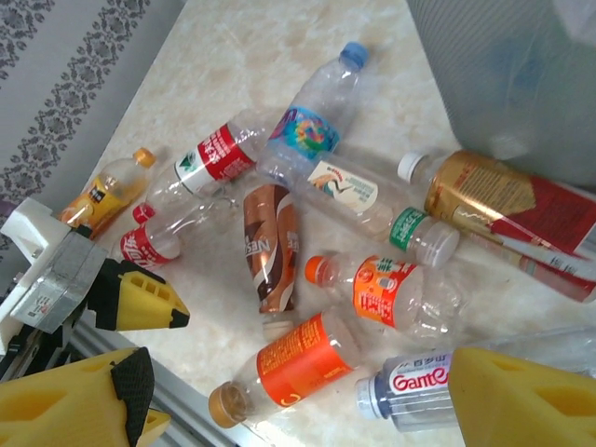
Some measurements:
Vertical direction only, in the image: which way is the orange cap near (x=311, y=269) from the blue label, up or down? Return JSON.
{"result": "down"}
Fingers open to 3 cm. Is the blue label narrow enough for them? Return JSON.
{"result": false}
